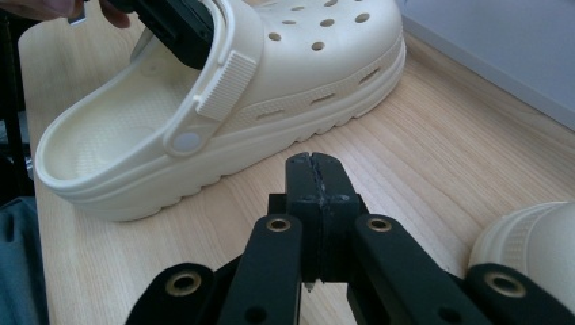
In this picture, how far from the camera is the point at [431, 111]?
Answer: About 0.216m.
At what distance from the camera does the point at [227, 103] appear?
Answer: About 0.156m.
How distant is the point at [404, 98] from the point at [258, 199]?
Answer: About 0.135m.
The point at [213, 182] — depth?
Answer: About 0.209m.
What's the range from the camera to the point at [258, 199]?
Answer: About 0.202m.
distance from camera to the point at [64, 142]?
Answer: About 0.190m.
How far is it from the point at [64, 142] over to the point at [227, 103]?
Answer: About 0.120m.
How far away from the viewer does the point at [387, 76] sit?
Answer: About 0.208m.
